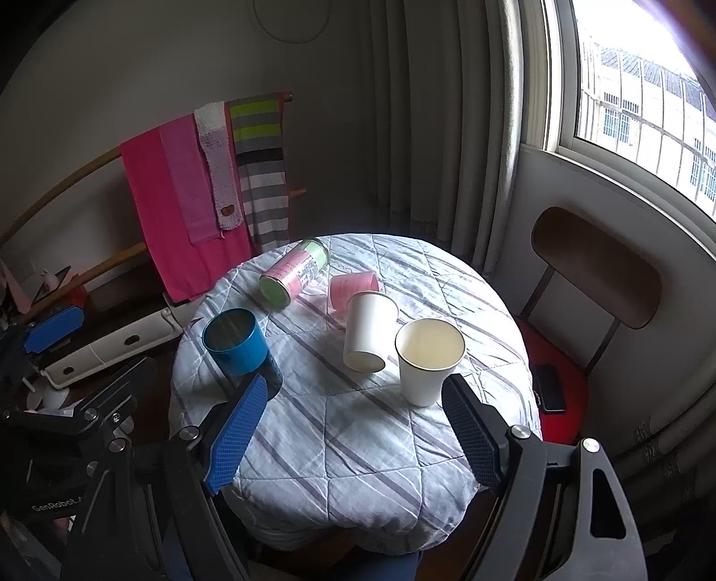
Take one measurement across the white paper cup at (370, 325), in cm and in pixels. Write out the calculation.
True size ≈ 10.3 cm
Edge pixels: (364, 372), (375, 291)
Size in the image = sqrt((375 - 364)^2 + (372 - 291)^2) = 82 px
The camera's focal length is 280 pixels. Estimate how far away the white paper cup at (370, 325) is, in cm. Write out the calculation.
Depth = focal length * true size / size in the image = 280 * 10.3 / 82 = 35.2 cm
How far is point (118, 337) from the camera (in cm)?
106.2
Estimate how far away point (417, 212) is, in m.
1.177
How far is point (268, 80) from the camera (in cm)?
98.3
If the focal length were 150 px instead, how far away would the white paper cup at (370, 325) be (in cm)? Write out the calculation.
Depth = focal length * true size / size in the image = 150 * 10.3 / 82 = 18.8 cm
